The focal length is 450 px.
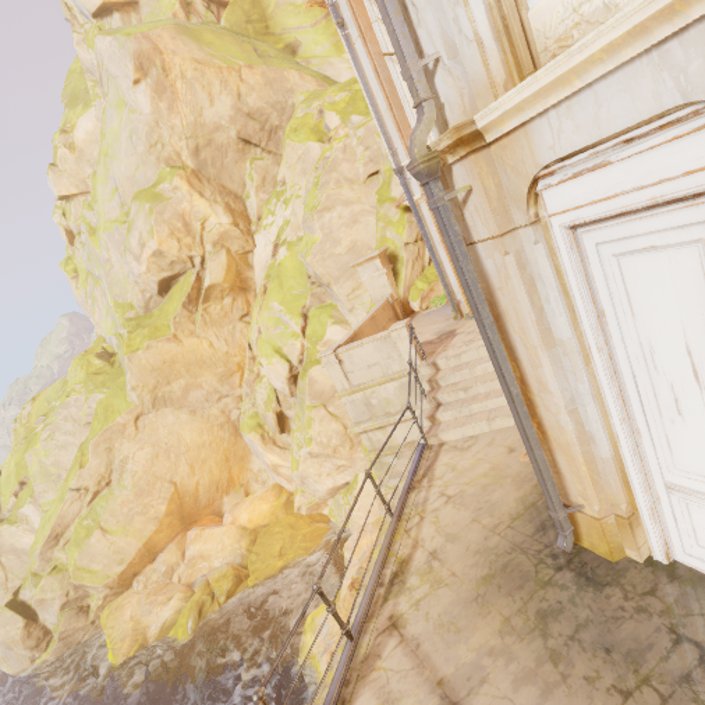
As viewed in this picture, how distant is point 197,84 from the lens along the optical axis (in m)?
21.1

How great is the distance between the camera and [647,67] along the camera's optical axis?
2503 millimetres

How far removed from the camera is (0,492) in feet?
89.5

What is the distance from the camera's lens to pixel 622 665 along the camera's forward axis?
12.0 feet

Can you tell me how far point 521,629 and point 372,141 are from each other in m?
17.1

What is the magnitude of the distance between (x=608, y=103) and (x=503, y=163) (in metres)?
1.00

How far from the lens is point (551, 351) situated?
414cm

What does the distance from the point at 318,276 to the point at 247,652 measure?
16249 mm

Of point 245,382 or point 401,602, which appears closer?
point 401,602

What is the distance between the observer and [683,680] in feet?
10.9

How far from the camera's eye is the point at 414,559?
20.3 ft

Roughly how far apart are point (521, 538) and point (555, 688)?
77.9 inches

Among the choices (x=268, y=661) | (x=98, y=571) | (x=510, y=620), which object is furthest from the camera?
(x=98, y=571)

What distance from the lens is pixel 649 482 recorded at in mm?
4118

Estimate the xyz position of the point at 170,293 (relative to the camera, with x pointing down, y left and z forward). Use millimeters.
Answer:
(-2893, 9123, 23679)

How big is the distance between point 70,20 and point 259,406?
1051 inches

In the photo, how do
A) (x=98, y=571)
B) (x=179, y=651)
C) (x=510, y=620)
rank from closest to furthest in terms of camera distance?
(x=510, y=620) → (x=179, y=651) → (x=98, y=571)

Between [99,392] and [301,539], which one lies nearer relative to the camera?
[301,539]

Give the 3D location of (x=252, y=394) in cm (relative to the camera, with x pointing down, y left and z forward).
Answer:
(226, 499, 2308)

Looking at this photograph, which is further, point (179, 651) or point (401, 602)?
point (179, 651)

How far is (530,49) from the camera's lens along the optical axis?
3.45m

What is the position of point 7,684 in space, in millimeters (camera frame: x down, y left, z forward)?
(18087, 18584, 24474)

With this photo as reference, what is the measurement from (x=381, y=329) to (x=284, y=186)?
34.3ft
